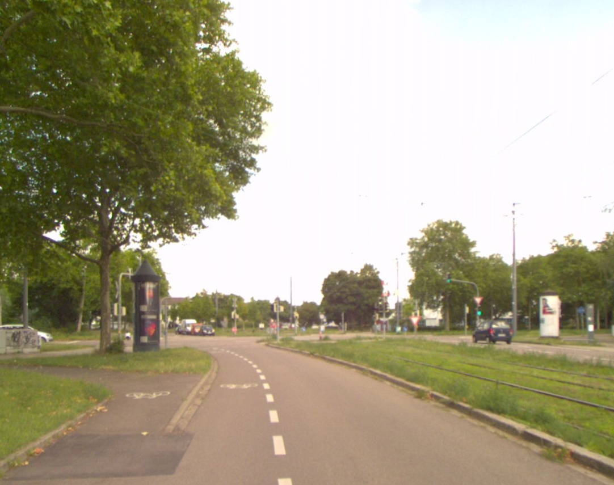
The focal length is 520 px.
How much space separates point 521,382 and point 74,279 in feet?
179

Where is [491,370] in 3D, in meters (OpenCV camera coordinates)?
(5.80, 4.14, 16.42)

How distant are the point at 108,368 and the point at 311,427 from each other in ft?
34.1

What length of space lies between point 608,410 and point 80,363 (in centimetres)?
1596

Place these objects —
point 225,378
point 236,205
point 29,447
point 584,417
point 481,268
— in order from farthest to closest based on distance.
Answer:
1. point 481,268
2. point 236,205
3. point 225,378
4. point 584,417
5. point 29,447

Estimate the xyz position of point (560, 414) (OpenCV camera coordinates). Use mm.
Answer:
(4404, 3033, 8981)

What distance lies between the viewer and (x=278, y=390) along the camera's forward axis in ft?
38.7

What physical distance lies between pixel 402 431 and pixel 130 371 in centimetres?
1013

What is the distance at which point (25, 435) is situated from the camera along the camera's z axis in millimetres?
6518

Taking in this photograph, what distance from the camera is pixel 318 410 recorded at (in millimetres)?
9162

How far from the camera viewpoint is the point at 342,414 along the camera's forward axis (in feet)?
28.8

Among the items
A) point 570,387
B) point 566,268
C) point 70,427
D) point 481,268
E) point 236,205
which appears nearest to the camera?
point 70,427

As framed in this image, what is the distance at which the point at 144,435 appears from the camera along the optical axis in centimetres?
724

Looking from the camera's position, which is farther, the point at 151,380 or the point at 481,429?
the point at 151,380

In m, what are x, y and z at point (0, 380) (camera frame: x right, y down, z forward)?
(-7.83, 3.48, 12.26)

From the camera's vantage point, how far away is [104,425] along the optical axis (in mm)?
7869

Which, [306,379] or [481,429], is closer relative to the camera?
[481,429]

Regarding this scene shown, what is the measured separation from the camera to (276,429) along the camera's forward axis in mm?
7608

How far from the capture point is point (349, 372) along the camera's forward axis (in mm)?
15831

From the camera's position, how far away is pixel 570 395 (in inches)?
437

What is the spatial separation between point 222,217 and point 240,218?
1.10m

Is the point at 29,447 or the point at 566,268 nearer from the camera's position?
the point at 29,447

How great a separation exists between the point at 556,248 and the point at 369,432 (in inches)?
2669
